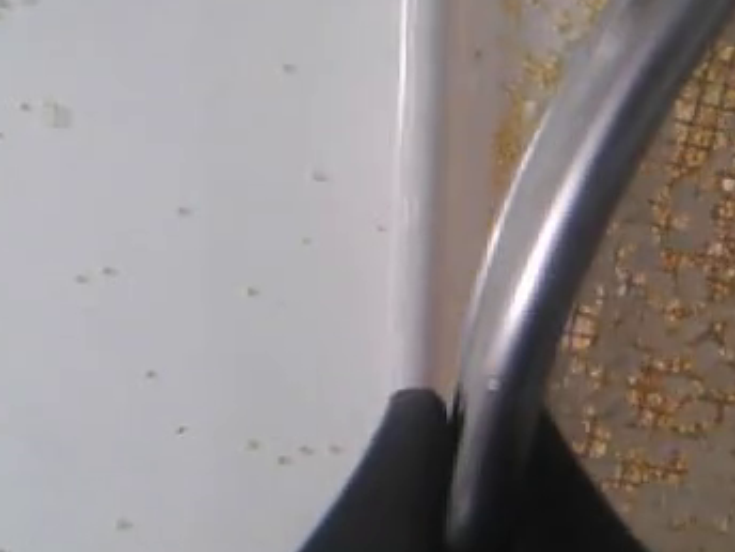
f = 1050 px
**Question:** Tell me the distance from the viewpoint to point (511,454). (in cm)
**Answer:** The depth is 9.6cm.

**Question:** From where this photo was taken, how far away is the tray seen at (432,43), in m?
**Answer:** I'd estimate 0.190m.

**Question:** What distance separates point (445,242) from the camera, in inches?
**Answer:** That's 7.8in.

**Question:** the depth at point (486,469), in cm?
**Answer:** 9.4cm, roughly.

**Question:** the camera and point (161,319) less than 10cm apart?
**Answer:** nope

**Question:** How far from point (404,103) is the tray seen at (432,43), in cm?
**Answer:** roughly 1.2cm

